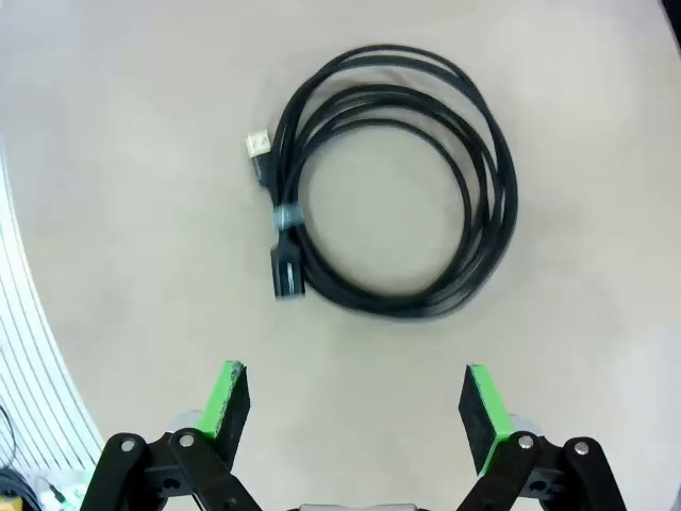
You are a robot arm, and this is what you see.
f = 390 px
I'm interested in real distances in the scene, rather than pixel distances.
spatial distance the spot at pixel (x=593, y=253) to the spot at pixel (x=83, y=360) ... 40 cm
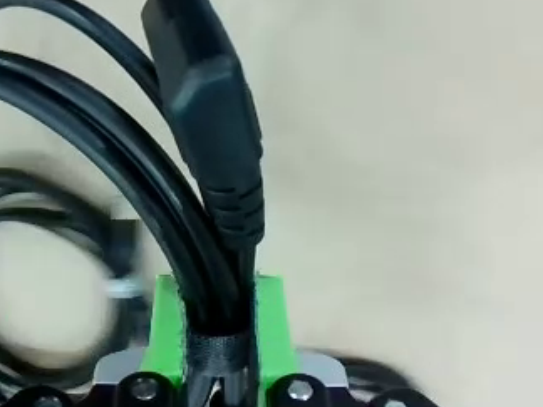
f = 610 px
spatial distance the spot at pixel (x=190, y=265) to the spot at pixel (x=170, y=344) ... 2 cm
